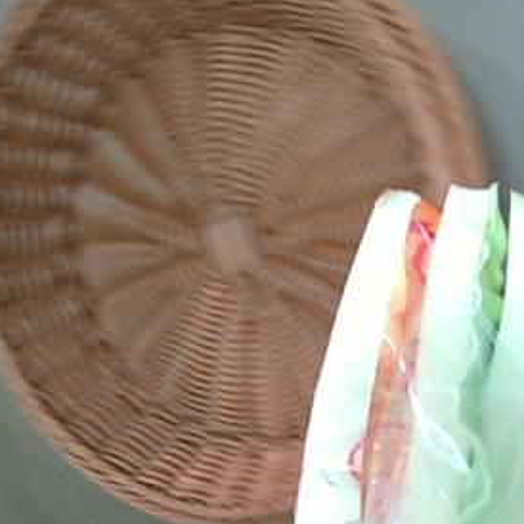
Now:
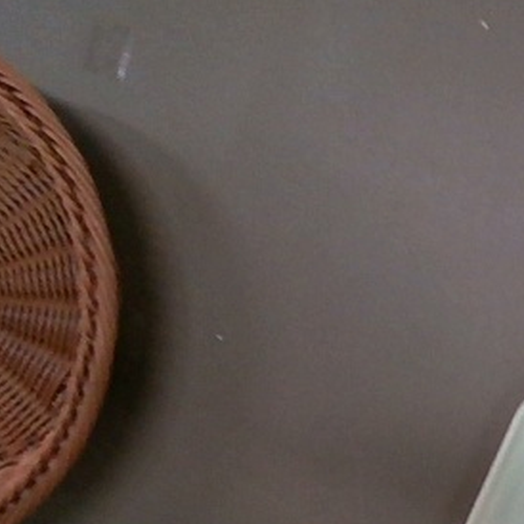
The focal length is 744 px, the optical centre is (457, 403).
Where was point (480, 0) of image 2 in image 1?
out of view
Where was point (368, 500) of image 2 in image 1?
out of view
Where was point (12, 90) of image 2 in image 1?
[384, 11]
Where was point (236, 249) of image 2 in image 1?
out of view
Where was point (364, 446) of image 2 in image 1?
out of view
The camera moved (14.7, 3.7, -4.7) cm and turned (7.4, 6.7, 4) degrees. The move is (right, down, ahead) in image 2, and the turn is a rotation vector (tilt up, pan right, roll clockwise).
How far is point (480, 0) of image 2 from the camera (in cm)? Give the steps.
Same point in image 1: out of view, so can't triangulate
Depth by eye ≈ 38.5 cm
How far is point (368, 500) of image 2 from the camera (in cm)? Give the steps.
Same point in image 1: out of view, so can't triangulate
Depth by eye ≈ 41.7 cm
